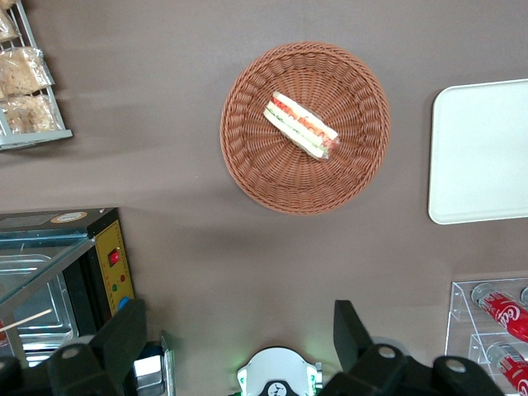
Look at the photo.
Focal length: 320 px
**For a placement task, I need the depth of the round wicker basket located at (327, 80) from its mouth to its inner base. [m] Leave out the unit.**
0.049

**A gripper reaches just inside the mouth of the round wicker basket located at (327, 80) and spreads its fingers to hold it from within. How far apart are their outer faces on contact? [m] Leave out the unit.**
0.274

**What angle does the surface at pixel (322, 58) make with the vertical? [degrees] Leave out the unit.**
26

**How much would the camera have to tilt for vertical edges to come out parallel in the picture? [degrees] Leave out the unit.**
74

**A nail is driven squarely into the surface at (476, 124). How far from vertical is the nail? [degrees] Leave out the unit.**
1

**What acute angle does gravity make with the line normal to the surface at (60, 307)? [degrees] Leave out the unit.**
17

